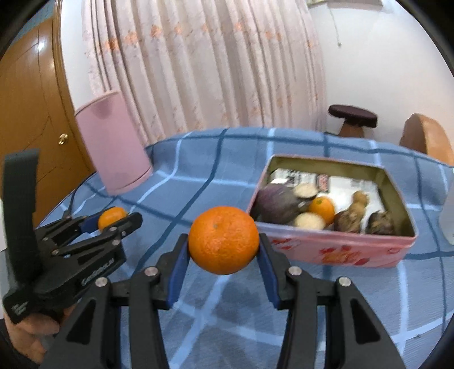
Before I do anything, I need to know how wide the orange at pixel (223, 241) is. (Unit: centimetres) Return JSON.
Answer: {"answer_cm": 4.4}
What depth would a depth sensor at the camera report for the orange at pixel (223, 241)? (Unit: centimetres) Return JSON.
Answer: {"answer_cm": 9.7}
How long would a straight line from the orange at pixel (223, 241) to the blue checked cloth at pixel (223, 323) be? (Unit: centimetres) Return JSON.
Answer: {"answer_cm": 9.5}
